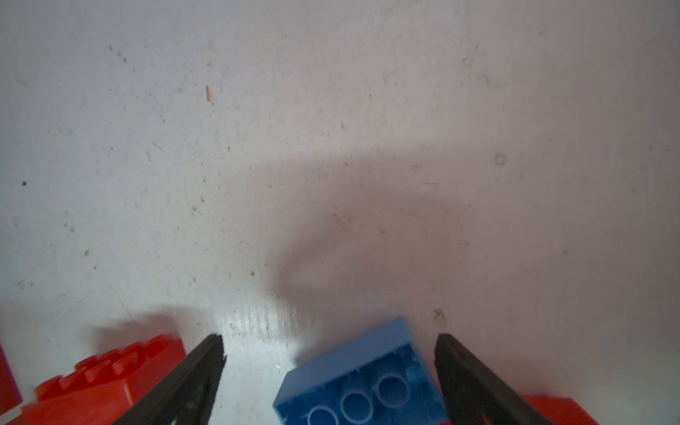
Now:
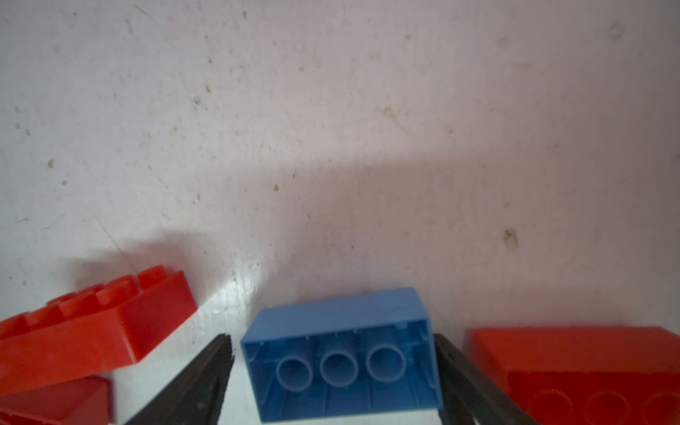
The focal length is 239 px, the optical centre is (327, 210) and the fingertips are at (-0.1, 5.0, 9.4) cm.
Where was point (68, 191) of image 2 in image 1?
[97, 274]
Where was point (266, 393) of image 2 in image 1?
out of view
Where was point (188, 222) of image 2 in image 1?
[186, 299]
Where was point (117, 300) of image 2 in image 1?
[127, 371]
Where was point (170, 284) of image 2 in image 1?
[171, 352]
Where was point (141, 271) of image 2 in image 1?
[148, 340]
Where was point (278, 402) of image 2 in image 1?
out of view
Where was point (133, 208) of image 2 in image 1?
[144, 287]
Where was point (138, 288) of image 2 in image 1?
[145, 356]
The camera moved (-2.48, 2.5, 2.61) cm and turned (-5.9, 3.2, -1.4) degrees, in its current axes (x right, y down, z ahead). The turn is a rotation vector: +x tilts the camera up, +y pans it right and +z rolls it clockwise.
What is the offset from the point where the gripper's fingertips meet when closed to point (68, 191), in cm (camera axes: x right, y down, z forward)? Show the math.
Match in image 1: (97, 274)
Lens distortion: small, but non-square pixels can throw off triangulation
Depth: about 10.6 cm
Right of the camera = (x - centre x) * depth / focal length = (68 - 327) * 10.6 / 239 = -11.5 cm
Down from the camera = (y - centre y) * depth / focal length = (191 - 210) * 10.6 / 239 = -0.8 cm
From the fingertips = (right, down, depth) - fingertips = (-11.5, -0.8, 10.6) - (-0.1, 5.0, 9.4) = (-11.4, -5.8, 1.2) cm
Between the fingers? no
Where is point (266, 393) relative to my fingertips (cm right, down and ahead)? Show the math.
Match in image 1: out of view, so can't triangulate
Depth: about 8.4 cm
Right of the camera: about -2.1 cm
Down from the camera: about 6.1 cm
From the fingertips = (right, down, depth) - fingertips = (-2.1, 6.1, 8.4) - (-0.1, 5.0, 9.4) = (-2.0, 1.1, -1.0) cm
Between the fingers? maybe
